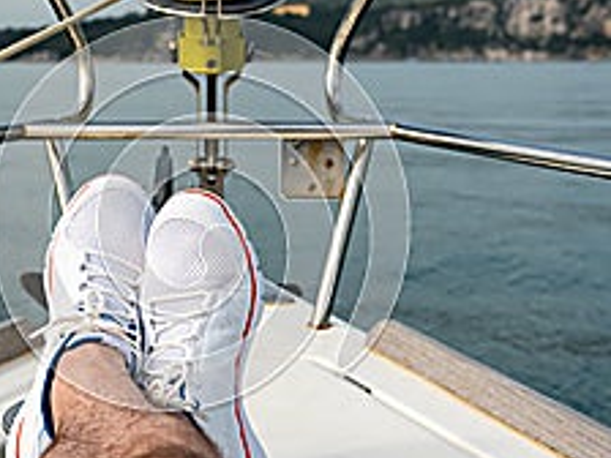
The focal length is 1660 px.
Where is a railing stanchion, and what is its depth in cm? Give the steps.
Pixel: (342, 235)
Edges: (317, 325), (366, 140)
Size in the image = sqrt((366 - 317)^2 + (325 - 140)^2) = 191 px
True size ≈ 23.6 cm
Depth = focal length * true size / size in the image = 1660 * 23.6 / 191 = 205.1 cm
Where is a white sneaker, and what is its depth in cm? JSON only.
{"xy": [203, 325], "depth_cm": 153.1}
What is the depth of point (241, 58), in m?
1.77
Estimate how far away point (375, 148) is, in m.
1.95
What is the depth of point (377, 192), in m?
1.95
